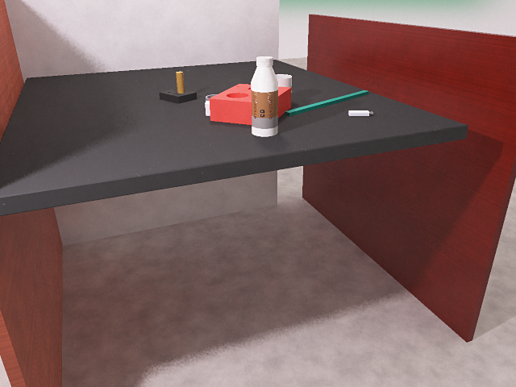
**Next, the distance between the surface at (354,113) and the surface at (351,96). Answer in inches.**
6.2

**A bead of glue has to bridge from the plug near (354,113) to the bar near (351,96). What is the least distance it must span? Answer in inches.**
3.1

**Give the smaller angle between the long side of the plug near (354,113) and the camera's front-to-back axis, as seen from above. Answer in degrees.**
88

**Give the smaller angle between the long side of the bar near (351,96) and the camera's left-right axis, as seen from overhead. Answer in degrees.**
43

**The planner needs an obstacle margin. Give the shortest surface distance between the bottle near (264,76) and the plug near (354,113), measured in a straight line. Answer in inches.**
7.5

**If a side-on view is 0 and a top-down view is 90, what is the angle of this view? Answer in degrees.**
26

